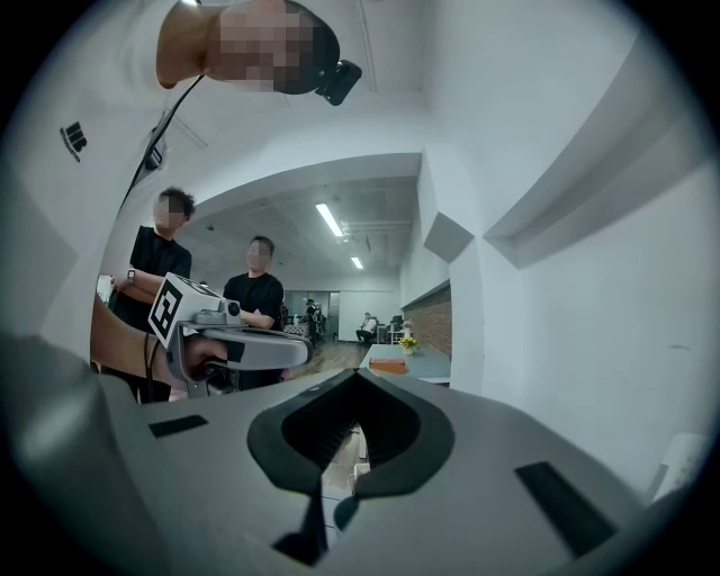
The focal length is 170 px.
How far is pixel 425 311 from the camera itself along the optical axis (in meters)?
2.28

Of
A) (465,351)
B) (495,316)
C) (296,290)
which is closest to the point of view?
(495,316)

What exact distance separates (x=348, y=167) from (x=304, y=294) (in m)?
4.57

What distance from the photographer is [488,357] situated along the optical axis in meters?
0.54

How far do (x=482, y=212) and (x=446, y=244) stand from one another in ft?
0.92

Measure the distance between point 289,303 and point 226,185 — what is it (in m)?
4.30

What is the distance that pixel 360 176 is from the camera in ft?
3.60

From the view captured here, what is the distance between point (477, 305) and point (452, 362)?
465 millimetres

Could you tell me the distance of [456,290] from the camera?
0.89 meters

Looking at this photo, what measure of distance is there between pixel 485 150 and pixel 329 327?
17.595ft

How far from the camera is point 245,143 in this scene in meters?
1.18

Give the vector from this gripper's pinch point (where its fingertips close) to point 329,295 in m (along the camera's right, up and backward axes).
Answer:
(-0.905, -0.310, -5.124)

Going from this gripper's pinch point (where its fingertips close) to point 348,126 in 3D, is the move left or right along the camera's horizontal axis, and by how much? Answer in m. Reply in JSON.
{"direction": "left", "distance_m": 0.072}

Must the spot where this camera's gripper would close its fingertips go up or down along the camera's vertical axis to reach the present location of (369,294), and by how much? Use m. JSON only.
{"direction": "down", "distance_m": 0.274}

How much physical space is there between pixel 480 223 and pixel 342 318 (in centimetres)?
495.2

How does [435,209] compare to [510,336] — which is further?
[435,209]

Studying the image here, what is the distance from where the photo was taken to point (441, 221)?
2.399ft

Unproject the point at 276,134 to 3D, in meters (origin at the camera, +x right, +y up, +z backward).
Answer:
(-0.746, 1.362, -1.145)

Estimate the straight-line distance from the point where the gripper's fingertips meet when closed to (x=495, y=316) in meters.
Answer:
0.74

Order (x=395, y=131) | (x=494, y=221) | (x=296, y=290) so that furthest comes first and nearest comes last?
(x=296, y=290) > (x=395, y=131) > (x=494, y=221)

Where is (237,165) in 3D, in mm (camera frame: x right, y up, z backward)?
(-1120, 1100, -1183)

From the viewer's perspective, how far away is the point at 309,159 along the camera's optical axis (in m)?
1.08

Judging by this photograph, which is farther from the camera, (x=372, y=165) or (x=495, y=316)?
(x=372, y=165)

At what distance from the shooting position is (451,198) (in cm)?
73.0

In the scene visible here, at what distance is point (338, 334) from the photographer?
5223mm

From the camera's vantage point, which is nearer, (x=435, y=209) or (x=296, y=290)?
(x=435, y=209)

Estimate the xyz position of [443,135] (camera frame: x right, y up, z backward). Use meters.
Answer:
(0.530, 0.918, -0.776)
